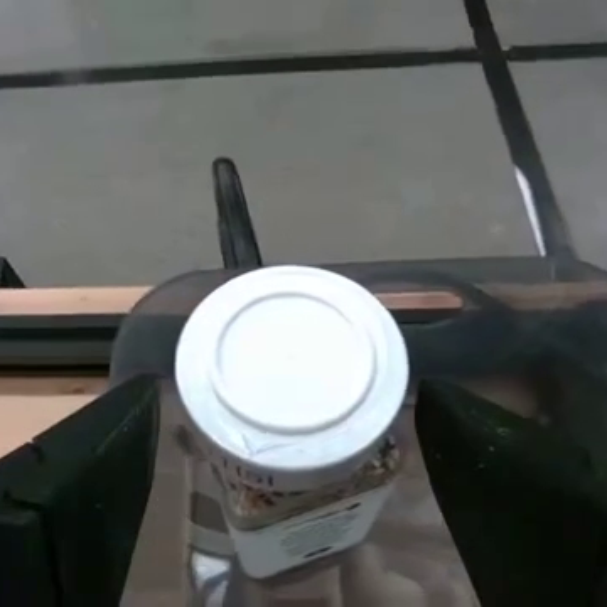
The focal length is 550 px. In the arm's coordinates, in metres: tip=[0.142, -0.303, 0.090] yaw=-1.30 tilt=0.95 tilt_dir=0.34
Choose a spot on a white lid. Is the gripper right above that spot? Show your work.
White lid: pixel (289, 358)
Where the gripper would land: (293, 399)
Error right in the picture: about 0.000 m
Error up in the picture: about 0.006 m
Picture right, in the arm's axes = (cos(yaw), sin(yaw)) = (cos(-1.30), sin(-1.30)) = (0.267, -0.964)
Picture up, in the arm's axes = (-sin(yaw), cos(yaw)) = (0.964, 0.267)
Move = error right * picture right + error up * picture up = 0.000 * (0.267, -0.964) + 0.006 * (0.964, 0.267) = (0.006, 0.002) m
Target = tip + move = (0.142, -0.303) + (0.006, 0.002) = (0.148, -0.301) m
Length of the move = sqrt(0.006^2 + 0.002^2) = 0.006 m
Lined up (within 0.02 m)? 0.006 < 0.02, so yes
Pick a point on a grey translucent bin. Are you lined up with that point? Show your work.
Grey translucent bin: pixel (552, 348)
Where the gripper would land: (293, 399)
Error right in the picture: about 0.084 m
Error up in the picture: about 0.042 m
Picture right, in the arm's axes = (cos(yaw), sin(yaw)) = (cos(-1.30), sin(-1.30)) = (0.267, -0.964)
Picture up, in the arm's axes = (-sin(yaw), cos(yaw)) = (0.964, 0.267)
Move = error right * picture right + error up * picture up = 0.084 * (0.267, -0.964) + 0.042 * (0.964, 0.267) = (0.063, -0.070) m
Target = tip + move = (0.142, -0.303) + (0.063, -0.070) = (0.205, -0.373) m
Length of the move = sqrt(0.063^2 + (-0.070)^2) = 0.094 m
Lined up (within 0.02 m)? 0.094 >= 0.02, so no
